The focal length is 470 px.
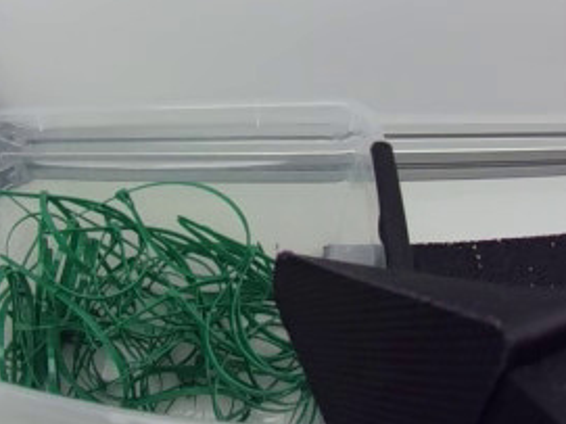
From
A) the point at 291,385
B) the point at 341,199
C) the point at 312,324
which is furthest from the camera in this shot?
the point at 341,199

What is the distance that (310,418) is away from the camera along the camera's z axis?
0.312 meters

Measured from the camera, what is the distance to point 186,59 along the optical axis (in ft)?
1.364

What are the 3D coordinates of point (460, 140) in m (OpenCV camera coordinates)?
(0.185, -0.063, 0.458)

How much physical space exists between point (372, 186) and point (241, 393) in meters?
0.173

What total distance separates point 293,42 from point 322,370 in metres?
0.356

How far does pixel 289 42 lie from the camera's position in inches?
15.95

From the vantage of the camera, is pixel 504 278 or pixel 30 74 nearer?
pixel 504 278

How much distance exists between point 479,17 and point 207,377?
1.218ft

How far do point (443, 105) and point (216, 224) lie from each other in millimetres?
257

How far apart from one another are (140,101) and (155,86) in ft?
0.083

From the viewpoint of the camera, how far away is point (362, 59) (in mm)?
418

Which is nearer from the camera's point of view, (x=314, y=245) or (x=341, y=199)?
(x=314, y=245)

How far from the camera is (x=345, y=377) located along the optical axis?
0.089 meters

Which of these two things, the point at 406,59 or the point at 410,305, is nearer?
the point at 410,305

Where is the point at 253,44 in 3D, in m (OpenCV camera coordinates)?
(-0.022, -0.148, 0.406)

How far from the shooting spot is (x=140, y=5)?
36.9 cm

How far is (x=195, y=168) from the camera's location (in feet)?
1.525

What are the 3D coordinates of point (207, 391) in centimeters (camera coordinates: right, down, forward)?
(-4.6, 13.0, 32.4)

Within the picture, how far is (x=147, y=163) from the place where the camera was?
44.7cm

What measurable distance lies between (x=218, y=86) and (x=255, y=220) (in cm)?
13.3

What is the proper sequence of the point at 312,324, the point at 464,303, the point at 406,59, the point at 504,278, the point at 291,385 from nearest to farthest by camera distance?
the point at 464,303 < the point at 312,324 < the point at 291,385 < the point at 504,278 < the point at 406,59

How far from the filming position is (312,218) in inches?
17.37
